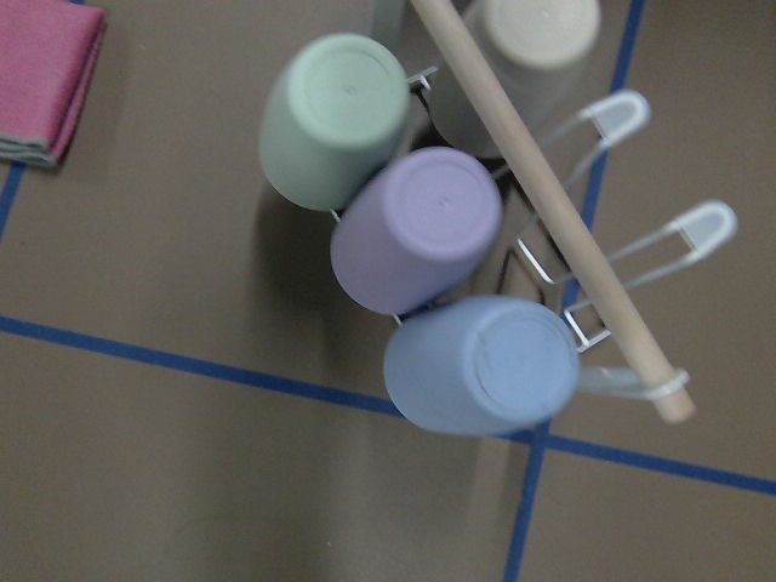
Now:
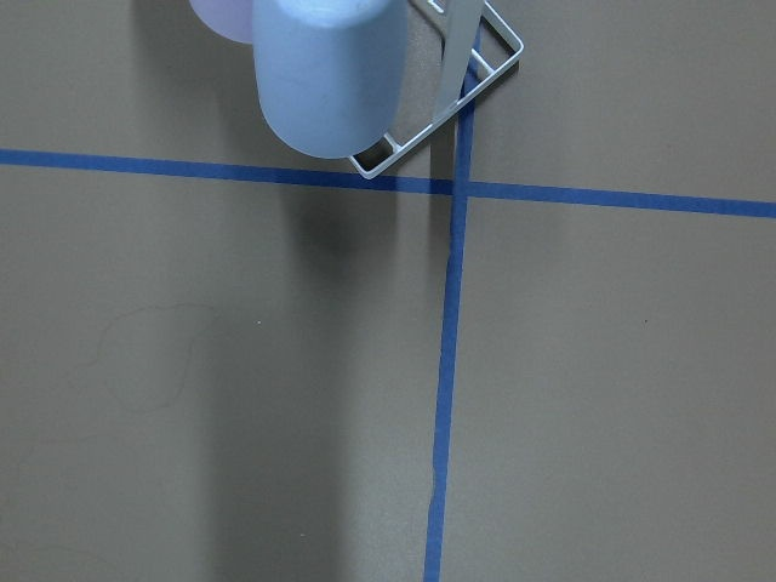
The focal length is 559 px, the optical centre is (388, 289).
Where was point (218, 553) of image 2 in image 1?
out of view
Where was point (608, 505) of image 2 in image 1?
out of view
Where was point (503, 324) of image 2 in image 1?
out of view
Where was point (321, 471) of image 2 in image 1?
out of view
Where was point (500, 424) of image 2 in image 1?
out of view
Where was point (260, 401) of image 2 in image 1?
out of view
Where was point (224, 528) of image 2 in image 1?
out of view
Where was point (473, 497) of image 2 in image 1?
out of view
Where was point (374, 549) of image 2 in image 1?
out of view
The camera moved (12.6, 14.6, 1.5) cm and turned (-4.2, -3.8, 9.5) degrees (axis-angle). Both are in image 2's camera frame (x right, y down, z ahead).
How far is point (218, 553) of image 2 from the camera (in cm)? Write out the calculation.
Same point in image 1: out of view, so can't triangulate
Estimated depth ≈ 36.5 cm
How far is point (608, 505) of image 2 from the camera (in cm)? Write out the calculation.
Same point in image 1: out of view, so can't triangulate
Estimated depth ≈ 36.3 cm
